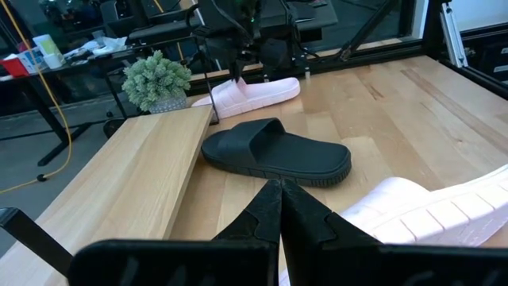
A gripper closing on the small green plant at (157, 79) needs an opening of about 9.4 centimetres.
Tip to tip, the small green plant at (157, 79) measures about 13.6 centimetres.
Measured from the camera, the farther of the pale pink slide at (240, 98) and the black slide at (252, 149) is the pale pink slide.
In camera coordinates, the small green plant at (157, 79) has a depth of 55.7 centimetres.
